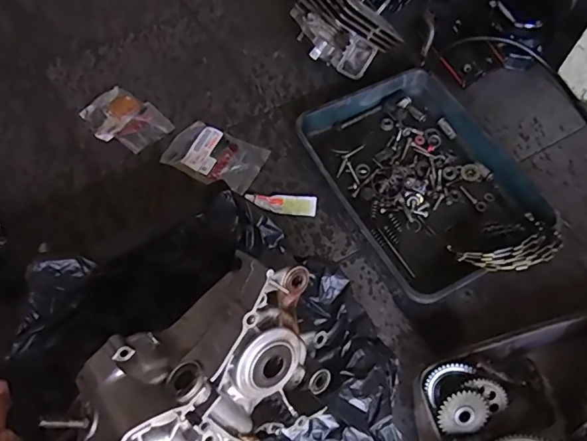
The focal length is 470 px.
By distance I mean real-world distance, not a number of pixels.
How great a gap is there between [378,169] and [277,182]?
0.161 m

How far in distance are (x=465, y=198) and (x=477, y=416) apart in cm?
32.8

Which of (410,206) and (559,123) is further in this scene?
(559,123)

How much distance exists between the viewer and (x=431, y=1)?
35.54 inches

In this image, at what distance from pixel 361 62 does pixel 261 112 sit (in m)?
0.194

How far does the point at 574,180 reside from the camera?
767mm

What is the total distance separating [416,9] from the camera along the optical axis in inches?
34.97

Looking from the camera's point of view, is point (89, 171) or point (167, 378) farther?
point (89, 171)

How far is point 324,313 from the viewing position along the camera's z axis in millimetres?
523

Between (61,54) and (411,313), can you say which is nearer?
(411,313)

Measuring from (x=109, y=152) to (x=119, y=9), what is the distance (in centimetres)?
32.4

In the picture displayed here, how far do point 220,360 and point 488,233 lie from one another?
505 mm

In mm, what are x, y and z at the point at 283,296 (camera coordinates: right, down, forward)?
(-9, 69, 430)

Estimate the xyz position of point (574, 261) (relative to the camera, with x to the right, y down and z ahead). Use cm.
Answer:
(41.2, 6.0, 69.6)

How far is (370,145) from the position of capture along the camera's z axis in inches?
30.41

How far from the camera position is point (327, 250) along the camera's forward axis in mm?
701

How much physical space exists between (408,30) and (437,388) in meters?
0.664

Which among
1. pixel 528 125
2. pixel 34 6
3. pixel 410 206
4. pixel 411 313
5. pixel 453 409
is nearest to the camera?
pixel 453 409

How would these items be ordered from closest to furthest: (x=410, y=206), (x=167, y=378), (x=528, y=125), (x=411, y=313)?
(x=167, y=378) < (x=411, y=313) < (x=410, y=206) < (x=528, y=125)

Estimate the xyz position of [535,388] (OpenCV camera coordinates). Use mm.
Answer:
(299, 207, 585)

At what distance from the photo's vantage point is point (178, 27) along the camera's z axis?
903 mm

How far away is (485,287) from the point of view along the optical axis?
0.680 m

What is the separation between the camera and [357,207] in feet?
2.347
